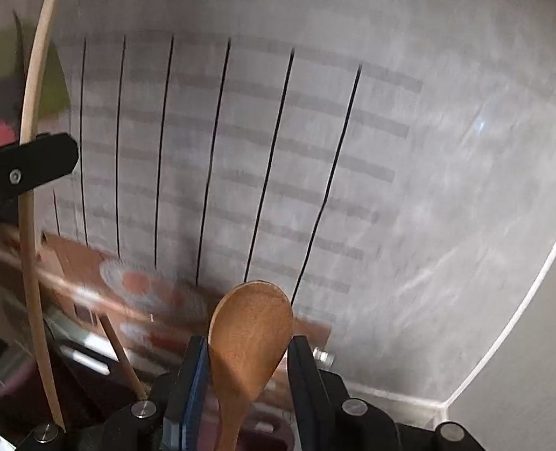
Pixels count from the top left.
The photo places point x=430, y=9 at a depth of 152 mm.
Going straight from point x=61, y=85 to point x=86, y=98 covers 34 mm.
From where the picture was taken, point x=521, y=345 is about 195 mm away.
The depth of point x=86, y=98 is 219 mm.
Along the camera's viewing axis, point x=268, y=78 is 192 mm out.
Measured from the camera, point x=375, y=263 is 228 mm away.
